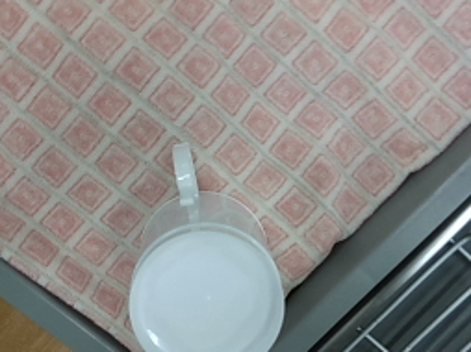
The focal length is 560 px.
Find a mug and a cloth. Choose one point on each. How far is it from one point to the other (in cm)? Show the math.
Mug: at (206, 299), depth ~ 24.4 cm
Cloth: at (65, 108), depth ~ 29.6 cm
Gap across the image ~ 11.6 cm
Depth gap = 29.6 - 24.4 = 5.2 cm
Total distance = sqrt(gap across the image**2 + depth gap**2) = sqrt(11.6**2 + 5.2**2) = 12.7 cm
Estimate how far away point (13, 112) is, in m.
0.296
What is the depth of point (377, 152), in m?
0.308
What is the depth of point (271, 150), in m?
0.307
